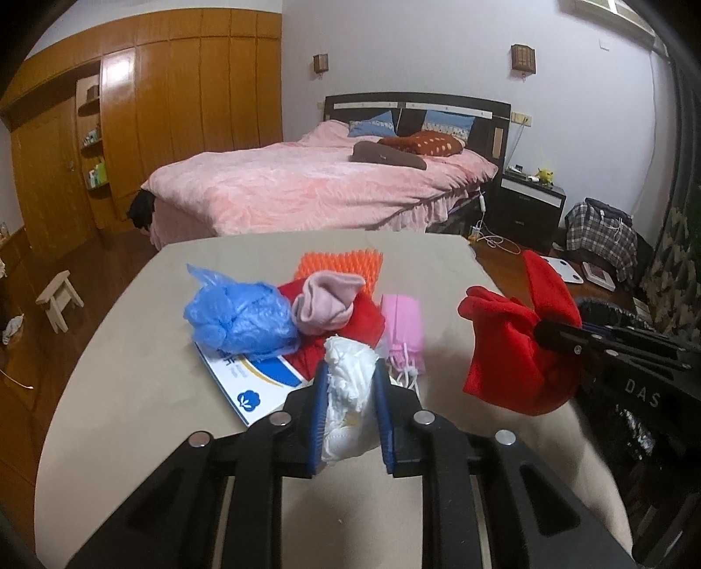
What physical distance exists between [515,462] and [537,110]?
2.360 m

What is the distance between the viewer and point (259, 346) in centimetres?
19.2

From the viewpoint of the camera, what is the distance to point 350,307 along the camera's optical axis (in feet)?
0.699

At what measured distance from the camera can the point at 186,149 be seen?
2.199m

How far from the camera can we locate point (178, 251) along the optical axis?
42.1 centimetres

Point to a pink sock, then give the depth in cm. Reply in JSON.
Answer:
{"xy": [328, 302], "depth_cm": 19.4}

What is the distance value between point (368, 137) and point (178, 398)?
217.5 centimetres

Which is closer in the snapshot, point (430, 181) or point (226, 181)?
point (226, 181)

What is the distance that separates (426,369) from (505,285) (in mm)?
1234

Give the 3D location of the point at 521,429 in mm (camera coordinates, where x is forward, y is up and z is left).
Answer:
(171, -109, -142)

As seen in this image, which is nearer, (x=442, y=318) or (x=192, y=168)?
(x=442, y=318)

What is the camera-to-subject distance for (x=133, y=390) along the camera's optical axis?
191mm

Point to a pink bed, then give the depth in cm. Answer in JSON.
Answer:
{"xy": [315, 188], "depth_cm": 68.4}

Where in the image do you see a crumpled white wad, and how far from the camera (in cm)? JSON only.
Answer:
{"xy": [348, 385], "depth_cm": 10.5}

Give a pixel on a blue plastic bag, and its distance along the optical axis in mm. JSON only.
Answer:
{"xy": [236, 319], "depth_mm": 186}

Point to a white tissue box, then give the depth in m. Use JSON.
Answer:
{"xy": [258, 385], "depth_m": 0.180}

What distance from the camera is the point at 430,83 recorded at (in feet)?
5.582

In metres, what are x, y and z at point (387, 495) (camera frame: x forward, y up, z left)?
(0.142, -0.131, -0.024)

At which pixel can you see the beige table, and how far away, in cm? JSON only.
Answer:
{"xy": [131, 394], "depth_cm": 18.7}

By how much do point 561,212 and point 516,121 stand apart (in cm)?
82.8

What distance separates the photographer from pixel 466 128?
1.610 metres

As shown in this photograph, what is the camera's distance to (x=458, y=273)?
36.4 cm

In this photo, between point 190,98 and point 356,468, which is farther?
point 190,98
